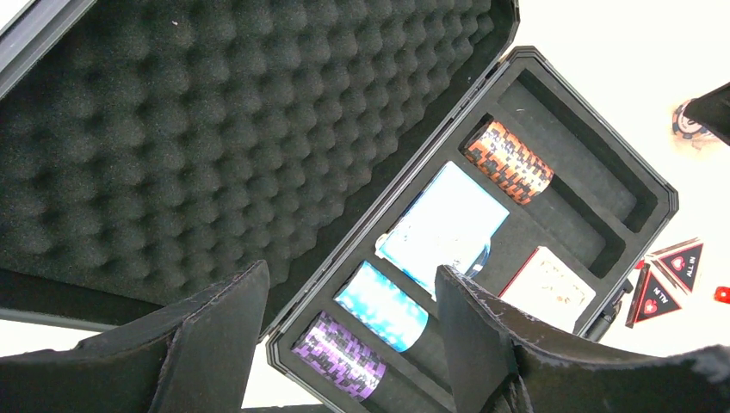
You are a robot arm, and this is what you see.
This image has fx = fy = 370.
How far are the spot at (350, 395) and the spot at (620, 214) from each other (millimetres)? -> Approximately 294 millimetres.
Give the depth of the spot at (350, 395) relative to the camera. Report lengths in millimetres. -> Approximately 288 millimetres.
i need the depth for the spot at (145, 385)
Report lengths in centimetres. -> Approximately 6.5 centimetres.
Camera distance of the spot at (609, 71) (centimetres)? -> Approximately 37.4 centimetres.
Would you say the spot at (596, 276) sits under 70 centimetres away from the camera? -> Yep.
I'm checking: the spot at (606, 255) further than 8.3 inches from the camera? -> Yep.
